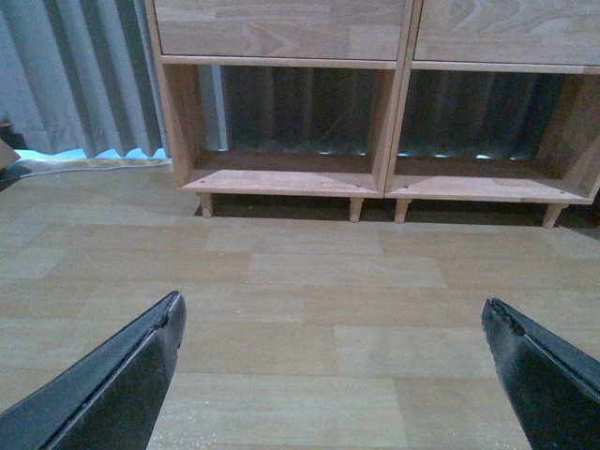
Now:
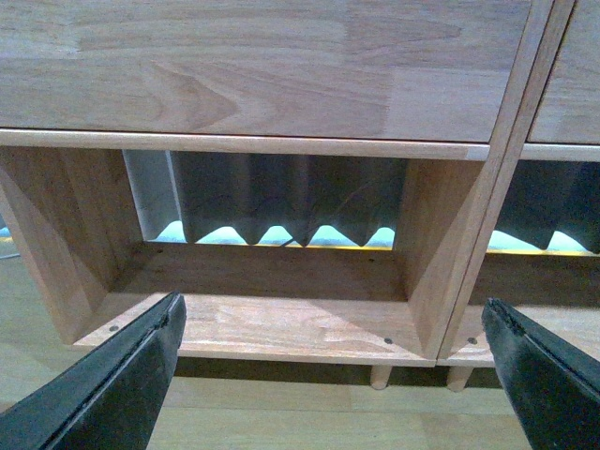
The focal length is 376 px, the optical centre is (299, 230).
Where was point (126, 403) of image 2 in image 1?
on the gripper
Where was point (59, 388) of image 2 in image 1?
on the gripper
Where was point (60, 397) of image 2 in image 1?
on the gripper
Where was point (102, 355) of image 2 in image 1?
on the gripper
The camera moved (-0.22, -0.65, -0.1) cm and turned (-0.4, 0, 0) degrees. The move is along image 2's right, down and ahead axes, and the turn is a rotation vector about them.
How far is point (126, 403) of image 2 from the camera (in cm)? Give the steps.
Match in image 1: it moves with the camera, so can't triangulate
Depth ~ 7.4 cm
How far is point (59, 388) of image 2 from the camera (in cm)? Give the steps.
Match in image 1: it moves with the camera, so can't triangulate
Depth ~ 6.6 cm
